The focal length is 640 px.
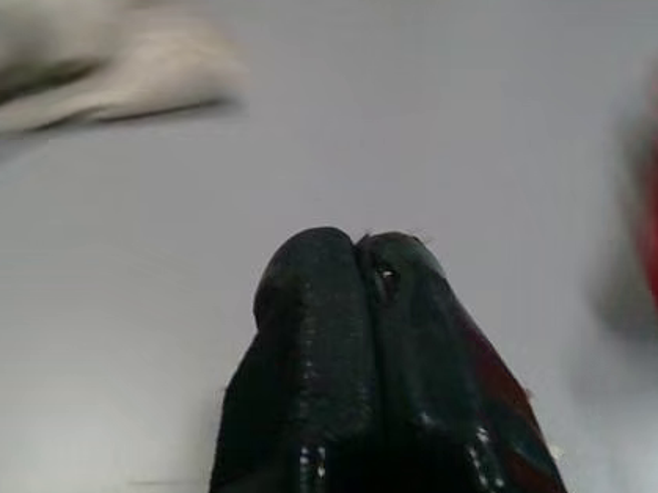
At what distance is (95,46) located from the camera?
1.209 feet

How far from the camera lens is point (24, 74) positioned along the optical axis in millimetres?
345

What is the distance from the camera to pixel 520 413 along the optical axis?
68mm

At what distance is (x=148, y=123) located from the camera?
326 mm

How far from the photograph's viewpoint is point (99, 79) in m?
0.35

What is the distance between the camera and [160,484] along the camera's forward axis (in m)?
0.17

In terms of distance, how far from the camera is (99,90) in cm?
34.0

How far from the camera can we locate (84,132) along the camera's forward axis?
314mm

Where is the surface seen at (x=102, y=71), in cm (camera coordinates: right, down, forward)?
(-12.7, -9.8, 35.2)

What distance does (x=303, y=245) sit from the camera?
0.09m
